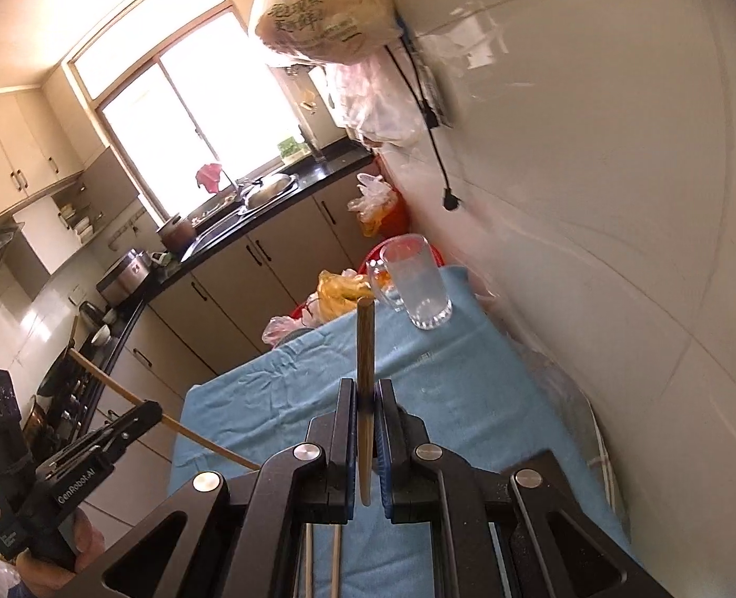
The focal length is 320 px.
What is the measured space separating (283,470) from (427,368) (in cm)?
45.0

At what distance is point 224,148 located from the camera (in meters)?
1.704

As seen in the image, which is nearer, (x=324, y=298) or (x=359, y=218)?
(x=324, y=298)

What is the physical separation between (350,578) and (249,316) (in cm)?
154.4

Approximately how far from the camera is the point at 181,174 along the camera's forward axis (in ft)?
5.629

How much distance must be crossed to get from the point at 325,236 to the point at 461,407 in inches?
49.04

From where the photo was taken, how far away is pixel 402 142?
0.600 m

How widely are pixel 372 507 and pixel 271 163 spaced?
1.925 m

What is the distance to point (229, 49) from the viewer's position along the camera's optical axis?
1.368m

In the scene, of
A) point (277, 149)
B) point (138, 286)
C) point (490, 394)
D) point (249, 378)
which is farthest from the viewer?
point (277, 149)

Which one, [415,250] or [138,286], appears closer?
[415,250]

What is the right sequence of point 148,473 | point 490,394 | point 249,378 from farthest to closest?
1. point 148,473
2. point 249,378
3. point 490,394

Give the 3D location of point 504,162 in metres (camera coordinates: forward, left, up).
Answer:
(0.416, -0.202, 0.201)

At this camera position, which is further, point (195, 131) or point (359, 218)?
point (195, 131)

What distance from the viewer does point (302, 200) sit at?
1416mm

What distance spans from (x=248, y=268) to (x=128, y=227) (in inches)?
41.97

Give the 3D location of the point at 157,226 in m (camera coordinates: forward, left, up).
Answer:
(1.749, 1.369, 0.479)

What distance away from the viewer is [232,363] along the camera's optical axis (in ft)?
5.981

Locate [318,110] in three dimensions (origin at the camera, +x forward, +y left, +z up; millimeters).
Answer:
(1580, 271, 1060)

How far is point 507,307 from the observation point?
0.729 metres

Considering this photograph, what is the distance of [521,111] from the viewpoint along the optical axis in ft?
1.003

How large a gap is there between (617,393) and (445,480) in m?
0.471

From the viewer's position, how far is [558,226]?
36.8 centimetres
